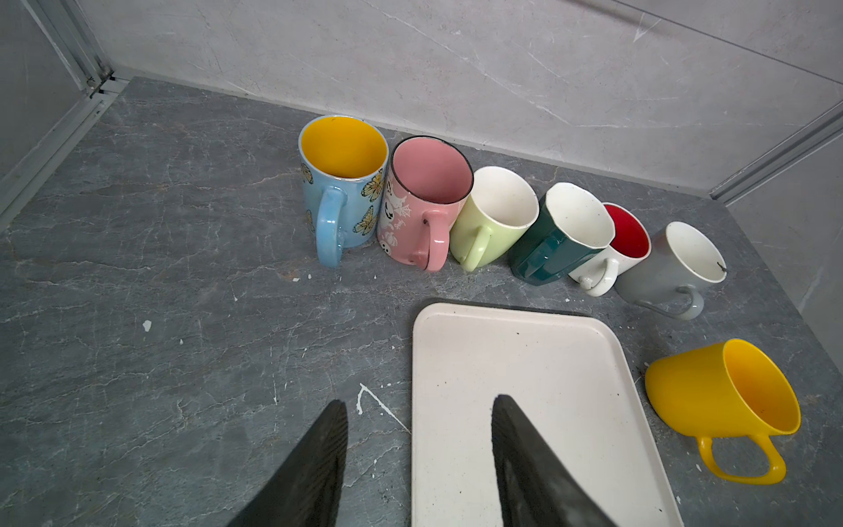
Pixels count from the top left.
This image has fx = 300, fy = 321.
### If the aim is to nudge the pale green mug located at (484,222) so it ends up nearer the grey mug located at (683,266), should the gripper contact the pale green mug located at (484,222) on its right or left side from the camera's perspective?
left

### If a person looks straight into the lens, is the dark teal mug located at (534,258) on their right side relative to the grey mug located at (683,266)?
yes

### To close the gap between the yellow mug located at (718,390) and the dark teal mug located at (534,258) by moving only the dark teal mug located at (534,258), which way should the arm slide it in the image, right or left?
right

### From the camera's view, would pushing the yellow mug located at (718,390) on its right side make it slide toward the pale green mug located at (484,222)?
yes

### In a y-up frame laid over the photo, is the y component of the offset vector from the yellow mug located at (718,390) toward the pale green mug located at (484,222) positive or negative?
positive

